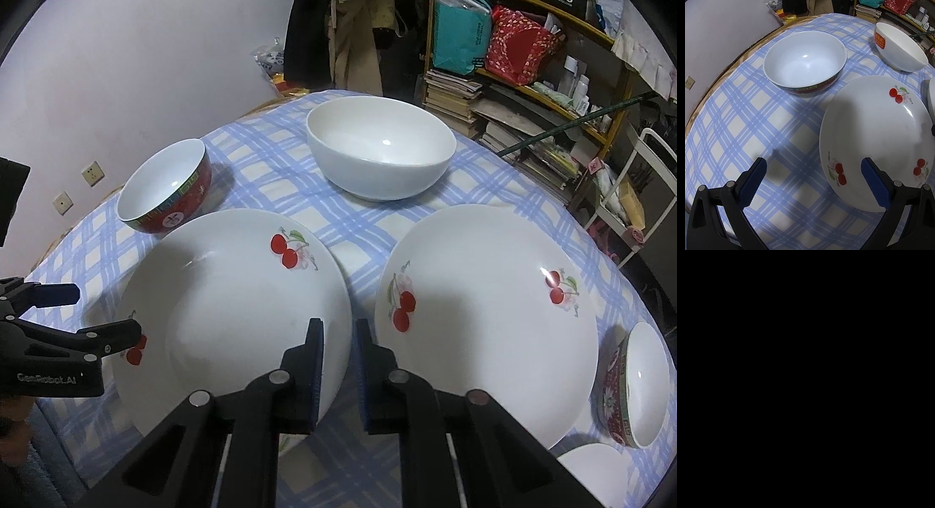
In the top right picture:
- What distance separates the red-rimmed bowl located at (804,61) from the camera?
[1] 80.5 centimeters
[2] 37.8 centimeters
[3] 8.4 centimeters
[4] 17.8 centimeters
- 4
- Which is further into the scene, the spot at (777,34) or the plain white bowl located at (900,48)?
[1] the plain white bowl located at (900,48)
[2] the spot at (777,34)
- 2
- Work out how much farther the spot at (764,75) lies from the camera than the spot at (832,110) does.
[1] 2.6 centimeters
[2] 5.6 centimeters
- 2
